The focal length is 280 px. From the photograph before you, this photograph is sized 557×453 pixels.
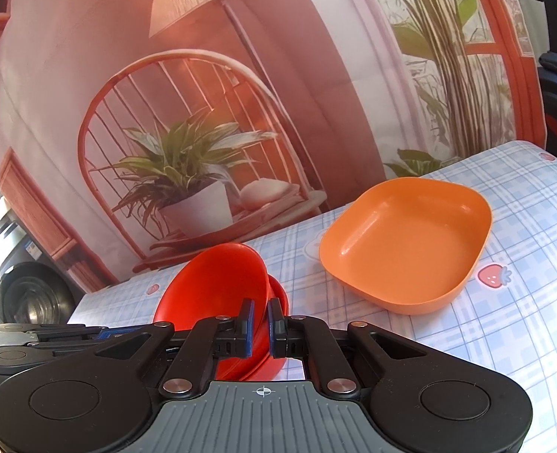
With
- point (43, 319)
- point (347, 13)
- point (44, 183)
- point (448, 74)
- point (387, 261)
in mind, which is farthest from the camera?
point (43, 319)

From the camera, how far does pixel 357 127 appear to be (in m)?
0.412

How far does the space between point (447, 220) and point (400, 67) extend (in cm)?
25.8

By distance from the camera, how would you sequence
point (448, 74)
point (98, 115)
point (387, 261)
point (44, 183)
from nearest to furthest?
point (387, 261) < point (448, 74) < point (98, 115) < point (44, 183)

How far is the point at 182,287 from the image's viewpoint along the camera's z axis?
0.205m

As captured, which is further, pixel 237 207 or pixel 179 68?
pixel 237 207

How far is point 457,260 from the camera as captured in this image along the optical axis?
206 mm

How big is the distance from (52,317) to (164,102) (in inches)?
53.28

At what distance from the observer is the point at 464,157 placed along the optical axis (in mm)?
412

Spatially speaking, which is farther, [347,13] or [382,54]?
[382,54]

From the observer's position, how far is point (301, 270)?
299mm

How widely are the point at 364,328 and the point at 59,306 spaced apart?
60.59 inches

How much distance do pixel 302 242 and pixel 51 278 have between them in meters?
1.413

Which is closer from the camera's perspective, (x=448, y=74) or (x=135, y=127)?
(x=448, y=74)

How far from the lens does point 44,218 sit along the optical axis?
1.712 feet

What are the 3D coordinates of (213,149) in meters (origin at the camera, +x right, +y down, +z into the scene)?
(-0.105, -0.127, 0.435)

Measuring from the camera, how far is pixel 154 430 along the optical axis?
0.126 ft

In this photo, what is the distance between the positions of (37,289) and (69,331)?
1.396 m

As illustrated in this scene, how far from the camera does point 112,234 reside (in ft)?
1.808

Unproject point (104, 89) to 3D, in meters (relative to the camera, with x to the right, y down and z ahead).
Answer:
(-0.287, -0.236, 0.360)

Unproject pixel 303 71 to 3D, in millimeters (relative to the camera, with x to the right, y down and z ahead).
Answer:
(39, -226, 361)

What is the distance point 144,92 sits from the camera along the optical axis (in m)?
0.371

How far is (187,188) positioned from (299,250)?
25.5cm
